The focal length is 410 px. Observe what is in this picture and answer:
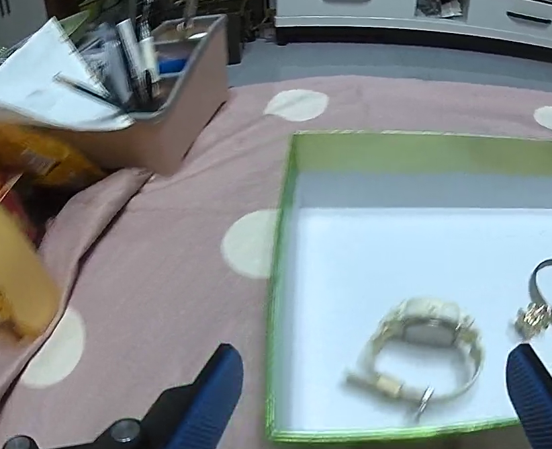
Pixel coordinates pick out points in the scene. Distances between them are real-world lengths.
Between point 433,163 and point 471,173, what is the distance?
3.3 cm

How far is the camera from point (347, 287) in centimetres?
27.1

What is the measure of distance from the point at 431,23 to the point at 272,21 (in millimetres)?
710

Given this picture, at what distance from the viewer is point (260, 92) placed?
48.0 cm

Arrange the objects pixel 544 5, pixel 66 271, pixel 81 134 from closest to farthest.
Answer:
pixel 66 271 < pixel 81 134 < pixel 544 5

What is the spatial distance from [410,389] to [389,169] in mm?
159

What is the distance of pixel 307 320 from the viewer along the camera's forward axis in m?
0.256

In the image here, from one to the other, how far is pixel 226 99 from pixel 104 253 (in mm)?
247

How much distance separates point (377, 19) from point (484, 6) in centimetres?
48.1

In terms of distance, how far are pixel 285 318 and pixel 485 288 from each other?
144 millimetres

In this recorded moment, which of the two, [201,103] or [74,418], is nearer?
[74,418]

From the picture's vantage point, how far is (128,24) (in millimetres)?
347

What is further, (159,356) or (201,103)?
(201,103)

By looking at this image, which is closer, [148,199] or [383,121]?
[148,199]

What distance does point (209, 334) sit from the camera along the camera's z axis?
25.9 centimetres

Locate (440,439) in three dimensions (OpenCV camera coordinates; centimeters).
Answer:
(6.2, 8.7, 13.9)

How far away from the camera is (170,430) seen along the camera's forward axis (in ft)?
0.252

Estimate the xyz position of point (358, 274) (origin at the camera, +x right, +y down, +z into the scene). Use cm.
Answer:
(5.6, 3.4, 27.8)

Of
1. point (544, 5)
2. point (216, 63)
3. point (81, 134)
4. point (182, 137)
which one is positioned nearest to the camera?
point (81, 134)

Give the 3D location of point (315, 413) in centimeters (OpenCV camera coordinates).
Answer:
(1.8, 10.4, 21.1)

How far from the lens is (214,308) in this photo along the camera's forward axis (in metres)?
0.273

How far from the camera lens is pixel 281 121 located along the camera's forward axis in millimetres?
429

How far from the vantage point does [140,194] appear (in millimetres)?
367
